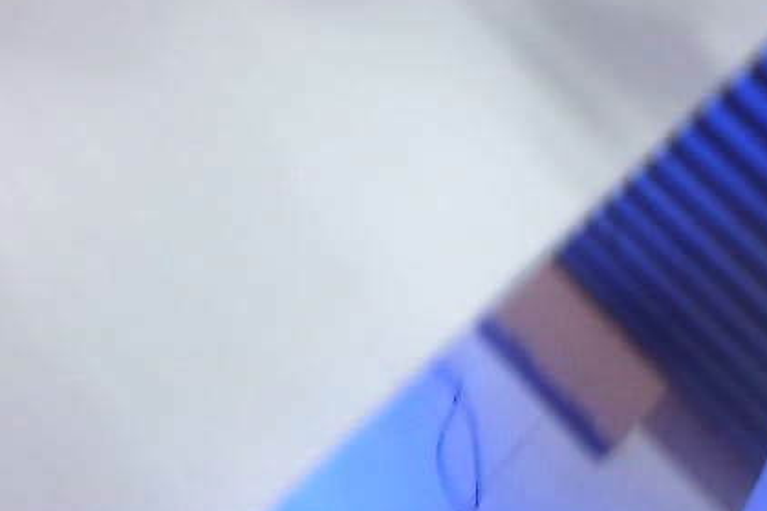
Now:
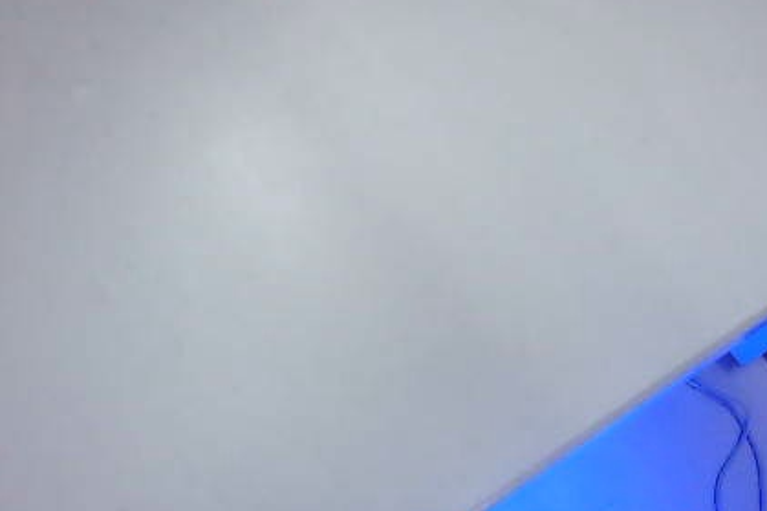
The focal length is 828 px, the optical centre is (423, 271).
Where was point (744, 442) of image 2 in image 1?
[459, 401]
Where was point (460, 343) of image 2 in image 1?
[149, 470]
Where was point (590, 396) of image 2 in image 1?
[256, 494]
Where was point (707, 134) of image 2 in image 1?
[345, 254]
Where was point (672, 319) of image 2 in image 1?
[319, 417]
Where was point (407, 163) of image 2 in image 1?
[93, 315]
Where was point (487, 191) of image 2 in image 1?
[166, 330]
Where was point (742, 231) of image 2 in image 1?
[372, 334]
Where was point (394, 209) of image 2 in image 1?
[84, 360]
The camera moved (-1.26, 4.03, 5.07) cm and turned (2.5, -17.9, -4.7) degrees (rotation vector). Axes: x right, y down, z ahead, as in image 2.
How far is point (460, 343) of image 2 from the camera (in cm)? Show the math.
Match in image 1: (149, 470)
Lens distortion: small
With the camera's turn undone = (149, 470) rotated by (-2.5, 17.9, 4.7) degrees = (400, 485)
Parallax in y = 485 - 343 = 142 px
Pixels from centre = 485 - 271 = 214 px
Depth = (focal length · move down - pixels from centre · move ahead) / parallax = (828 · 4.03 - 214 · 5.07) / 142 = (3336.84 - 1084.98) / 142 = 2251.86 / 142 = 15.9 cm
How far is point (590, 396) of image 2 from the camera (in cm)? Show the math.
Match in image 1: (256, 494)
Lens distortion: small
With the camera's turn undone = (256, 494) rotated by (-2.5, 17.9, 4.7) degrees = (497, 525)
Parallax in y = 525 - 396 = 129 px
Pixels from centre = 525 - 271 = 254 px
Depth = (focal length · move down - pixels from centre · move ahead) / parallax = (828 · 4.03 - 254 · 5.07) / 129 = (3336.84 - 1287.78) / 129 = 2049.06 / 129 = 15.9 cm
